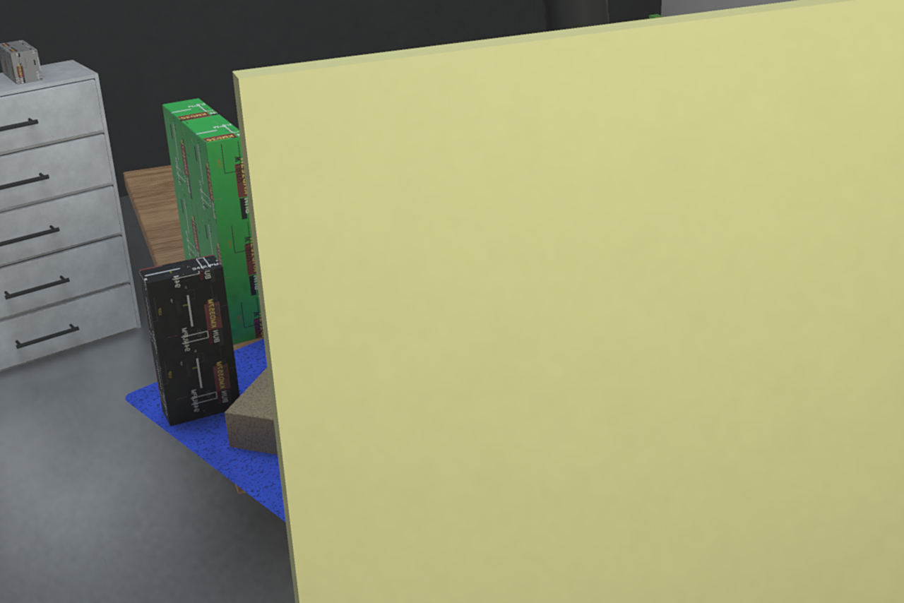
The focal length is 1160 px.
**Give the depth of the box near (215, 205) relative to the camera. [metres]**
1.47 m

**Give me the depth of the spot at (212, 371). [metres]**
1.37 m

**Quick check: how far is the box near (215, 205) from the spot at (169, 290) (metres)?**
0.19 m

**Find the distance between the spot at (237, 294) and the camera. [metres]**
1.53 m

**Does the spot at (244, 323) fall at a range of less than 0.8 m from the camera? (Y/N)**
N

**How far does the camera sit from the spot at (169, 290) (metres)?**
1.31 m

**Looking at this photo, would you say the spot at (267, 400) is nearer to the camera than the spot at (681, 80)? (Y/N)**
N

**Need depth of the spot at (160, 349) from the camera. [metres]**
1.33 m

